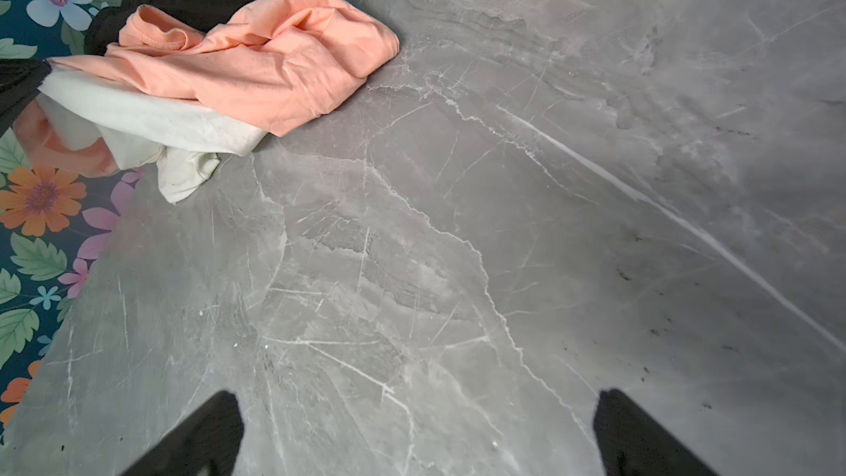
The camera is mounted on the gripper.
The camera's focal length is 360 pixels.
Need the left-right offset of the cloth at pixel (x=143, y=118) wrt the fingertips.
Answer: 26.7 cm left
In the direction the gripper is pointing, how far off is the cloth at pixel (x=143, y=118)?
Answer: 29.8 cm
